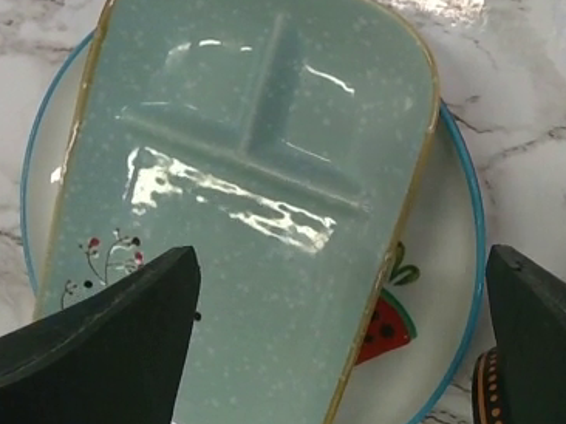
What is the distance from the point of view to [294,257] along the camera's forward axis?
0.781 ft

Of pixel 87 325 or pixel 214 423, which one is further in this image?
pixel 214 423

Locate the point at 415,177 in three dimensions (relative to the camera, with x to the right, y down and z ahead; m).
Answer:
(0.044, -0.011, 0.196)

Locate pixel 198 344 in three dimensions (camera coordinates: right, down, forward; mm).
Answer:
(-35, 55, 265)

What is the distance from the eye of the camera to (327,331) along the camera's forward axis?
0.227 metres

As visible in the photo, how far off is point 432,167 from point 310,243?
5.4 centimetres

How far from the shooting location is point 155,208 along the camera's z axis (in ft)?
0.848

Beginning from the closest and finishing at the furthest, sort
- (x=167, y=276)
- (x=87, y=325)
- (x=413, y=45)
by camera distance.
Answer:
(x=87, y=325) < (x=167, y=276) < (x=413, y=45)

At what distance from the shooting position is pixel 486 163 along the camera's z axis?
0.761 ft

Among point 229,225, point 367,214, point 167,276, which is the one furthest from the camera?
point 229,225

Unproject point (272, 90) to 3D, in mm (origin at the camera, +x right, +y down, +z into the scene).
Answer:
(-3, -46, 230)

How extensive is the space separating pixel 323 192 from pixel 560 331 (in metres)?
0.142

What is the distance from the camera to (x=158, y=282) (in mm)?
125

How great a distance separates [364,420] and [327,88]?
13.5 cm

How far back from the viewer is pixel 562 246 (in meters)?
0.226

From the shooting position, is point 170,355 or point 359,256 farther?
point 359,256

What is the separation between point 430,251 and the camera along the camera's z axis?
0.229 m

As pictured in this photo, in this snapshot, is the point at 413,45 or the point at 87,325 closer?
the point at 87,325

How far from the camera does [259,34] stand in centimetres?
22.4

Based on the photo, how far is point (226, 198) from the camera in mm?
245

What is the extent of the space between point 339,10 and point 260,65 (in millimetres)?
40

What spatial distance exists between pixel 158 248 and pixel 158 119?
0.054 meters

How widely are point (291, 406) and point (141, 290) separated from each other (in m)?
0.139
